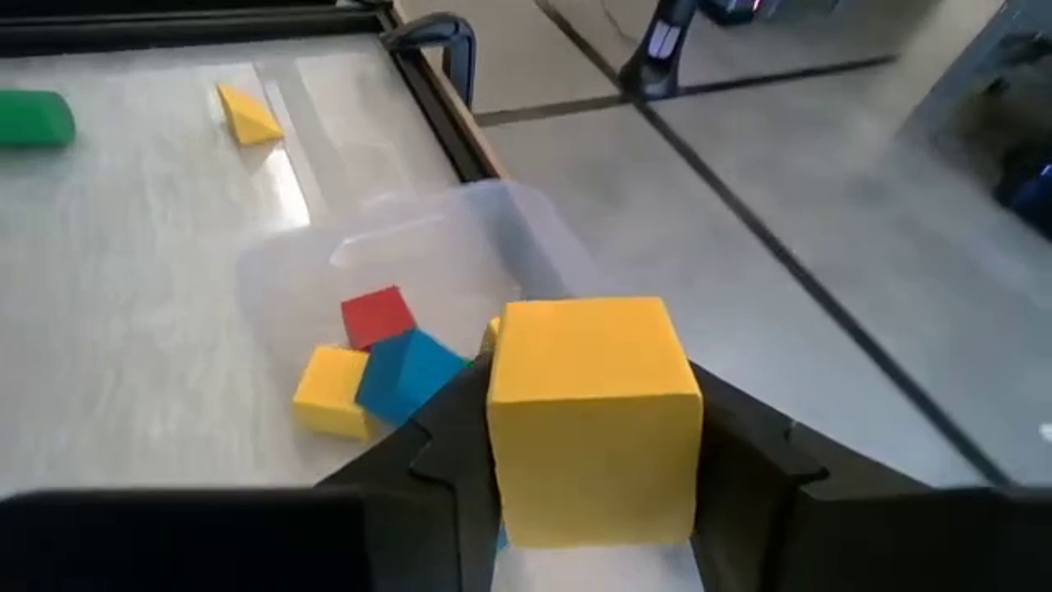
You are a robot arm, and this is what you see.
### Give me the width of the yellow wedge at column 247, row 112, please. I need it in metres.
Looks like 0.026 metres.

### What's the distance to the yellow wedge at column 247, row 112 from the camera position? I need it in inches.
It's roughly 14.1 inches from the lens.

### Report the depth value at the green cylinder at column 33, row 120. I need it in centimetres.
Somewhere near 32.1 centimetres.

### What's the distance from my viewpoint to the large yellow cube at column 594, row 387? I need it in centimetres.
Maybe 8.0 centimetres.

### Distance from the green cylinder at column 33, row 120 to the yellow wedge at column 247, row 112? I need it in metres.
0.118 metres

